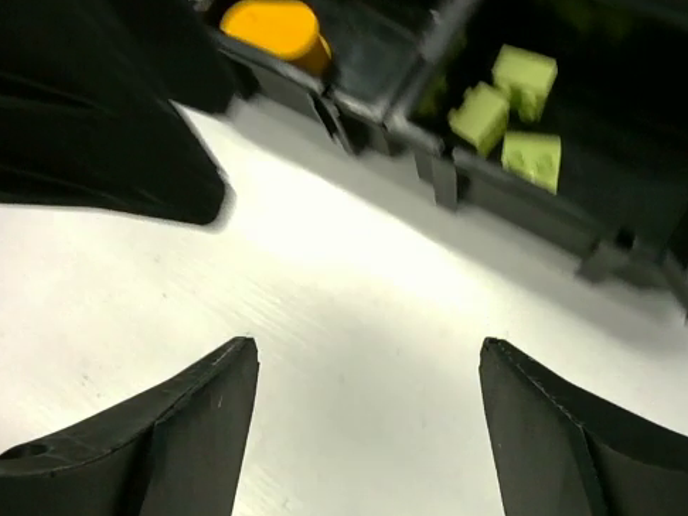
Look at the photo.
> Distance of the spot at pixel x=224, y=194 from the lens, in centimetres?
13.7cm
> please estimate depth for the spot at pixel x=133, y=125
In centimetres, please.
11.9cm
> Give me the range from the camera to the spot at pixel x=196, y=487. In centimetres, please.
10.2cm
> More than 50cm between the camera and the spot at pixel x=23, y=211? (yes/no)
no
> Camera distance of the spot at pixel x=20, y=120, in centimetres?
11.4cm
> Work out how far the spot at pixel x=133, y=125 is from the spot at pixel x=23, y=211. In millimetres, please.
336mm
